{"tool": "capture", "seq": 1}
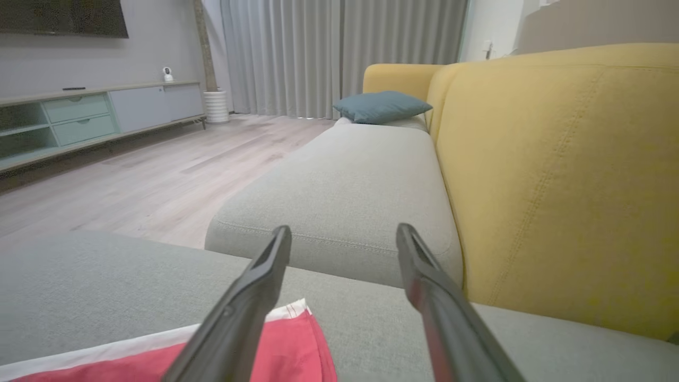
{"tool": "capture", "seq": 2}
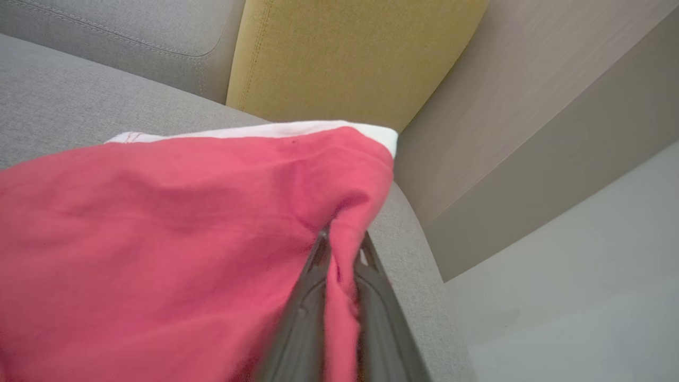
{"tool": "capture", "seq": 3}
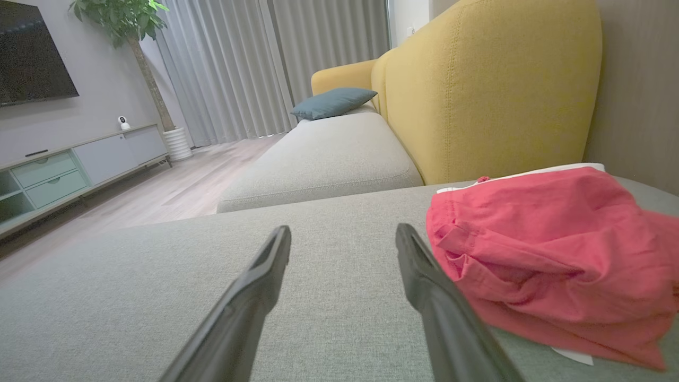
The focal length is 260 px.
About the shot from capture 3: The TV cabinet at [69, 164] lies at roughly 1.9 m from the camera.
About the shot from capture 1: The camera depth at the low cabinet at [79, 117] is 1.7 m.
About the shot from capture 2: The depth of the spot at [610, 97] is 0.3 m.
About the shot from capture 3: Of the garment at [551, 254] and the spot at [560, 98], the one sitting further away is the spot at [560, 98].
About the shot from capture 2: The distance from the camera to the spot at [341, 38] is 0.3 m.
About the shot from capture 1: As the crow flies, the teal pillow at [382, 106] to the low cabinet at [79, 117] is 2.1 m.
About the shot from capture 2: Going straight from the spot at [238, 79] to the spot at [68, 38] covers 0.2 m.
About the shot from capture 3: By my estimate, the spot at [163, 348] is 0.2 m from the camera.
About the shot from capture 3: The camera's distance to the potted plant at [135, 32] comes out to 2.7 m.
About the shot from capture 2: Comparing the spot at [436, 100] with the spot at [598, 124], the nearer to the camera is the spot at [598, 124].
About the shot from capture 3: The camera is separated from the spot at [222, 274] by 0.3 m.
